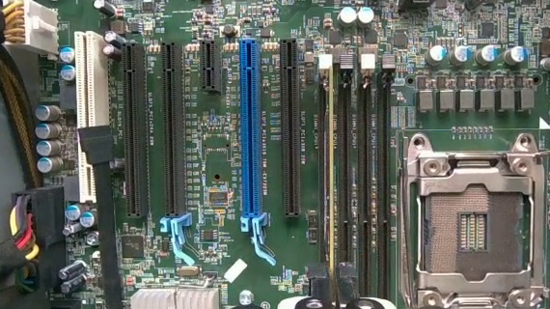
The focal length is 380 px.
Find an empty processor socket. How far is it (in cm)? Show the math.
Position in the image: (473, 232)
Endpoints: (402, 229), (543, 229)
Size in the image = 543 - 402 = 141 px
Physical size ~ 7.5 cm
Distance from the camera = focal length * physical size / size in the image = 380 * 7.5 / 141 = 20.2 cm
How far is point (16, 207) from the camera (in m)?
0.177
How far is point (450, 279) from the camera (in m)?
0.198
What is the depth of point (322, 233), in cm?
20.3
